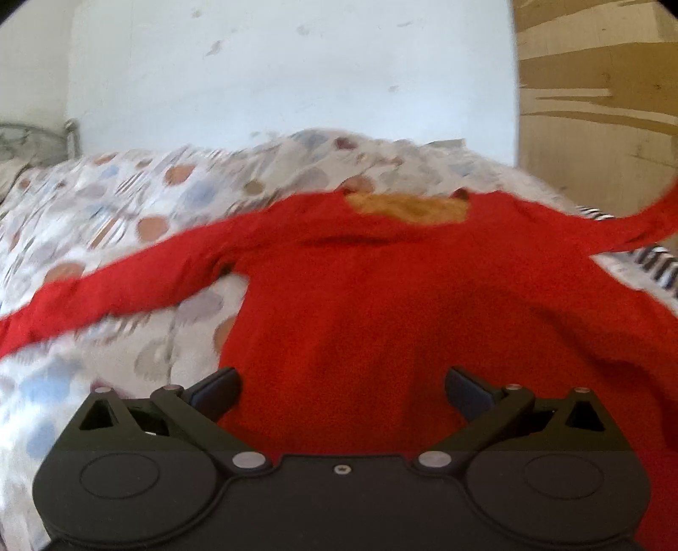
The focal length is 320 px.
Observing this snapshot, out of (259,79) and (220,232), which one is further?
(259,79)

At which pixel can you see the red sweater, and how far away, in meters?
(403, 305), 0.204 meters

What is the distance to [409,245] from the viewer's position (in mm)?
285

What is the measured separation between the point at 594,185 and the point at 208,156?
1.113m

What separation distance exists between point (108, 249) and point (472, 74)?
1483 millimetres

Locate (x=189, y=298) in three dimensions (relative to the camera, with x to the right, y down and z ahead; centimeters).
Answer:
(-13.9, 0.5, 26.2)

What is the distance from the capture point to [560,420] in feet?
0.217

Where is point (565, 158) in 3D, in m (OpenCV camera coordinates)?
(0.830, -0.501, 0.892)

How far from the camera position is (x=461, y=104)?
3.806ft

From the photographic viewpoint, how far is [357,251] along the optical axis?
0.912 feet

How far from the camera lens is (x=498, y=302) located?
0.208m

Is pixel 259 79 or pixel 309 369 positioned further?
pixel 259 79

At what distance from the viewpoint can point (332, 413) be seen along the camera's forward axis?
13.4cm

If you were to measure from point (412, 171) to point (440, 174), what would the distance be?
0.052 metres

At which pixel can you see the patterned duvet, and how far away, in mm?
[127,204], 432 mm

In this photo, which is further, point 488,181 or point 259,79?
point 259,79

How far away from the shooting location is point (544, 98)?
3.004 feet

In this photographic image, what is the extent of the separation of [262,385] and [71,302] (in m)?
0.258

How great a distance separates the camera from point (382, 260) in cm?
26.1
